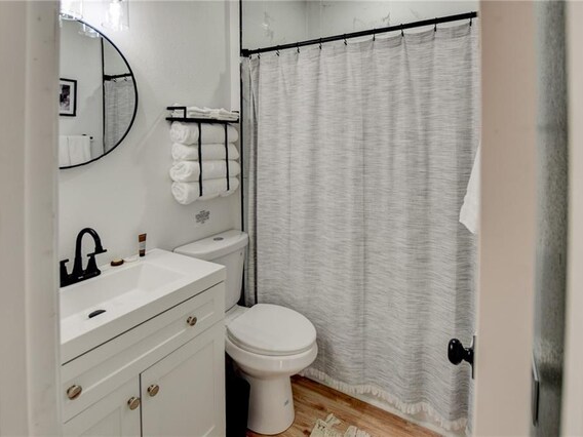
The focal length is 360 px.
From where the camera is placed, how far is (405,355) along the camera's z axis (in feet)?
6.03

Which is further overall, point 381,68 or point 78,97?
point 381,68

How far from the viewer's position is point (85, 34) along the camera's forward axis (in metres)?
1.41

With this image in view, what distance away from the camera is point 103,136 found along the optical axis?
4.96ft

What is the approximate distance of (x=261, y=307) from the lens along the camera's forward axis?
203 cm

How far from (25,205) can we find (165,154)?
1.52 metres

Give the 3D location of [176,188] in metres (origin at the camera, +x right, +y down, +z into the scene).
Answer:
(-0.59, -0.16, 1.84)

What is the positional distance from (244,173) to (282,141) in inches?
13.9

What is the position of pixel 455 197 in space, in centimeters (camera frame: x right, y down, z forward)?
(72, -9, 164)

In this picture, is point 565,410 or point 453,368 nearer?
point 565,410

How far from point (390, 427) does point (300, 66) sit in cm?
193

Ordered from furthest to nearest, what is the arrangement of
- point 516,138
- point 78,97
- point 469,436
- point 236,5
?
point 236,5 → point 469,436 → point 78,97 → point 516,138

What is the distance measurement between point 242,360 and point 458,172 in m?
1.29

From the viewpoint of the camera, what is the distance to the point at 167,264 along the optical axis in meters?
1.59

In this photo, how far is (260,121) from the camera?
6.83 feet

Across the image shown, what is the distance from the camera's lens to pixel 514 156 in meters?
0.30

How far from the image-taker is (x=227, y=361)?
1.88m

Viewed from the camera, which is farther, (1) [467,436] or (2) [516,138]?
(1) [467,436]

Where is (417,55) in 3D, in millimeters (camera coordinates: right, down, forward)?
(566, -735, 1664)

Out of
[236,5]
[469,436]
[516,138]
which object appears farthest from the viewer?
[236,5]

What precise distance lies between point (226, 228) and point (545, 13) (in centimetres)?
202

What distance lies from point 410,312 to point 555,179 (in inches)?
61.5

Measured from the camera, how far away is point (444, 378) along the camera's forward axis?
69.1 inches
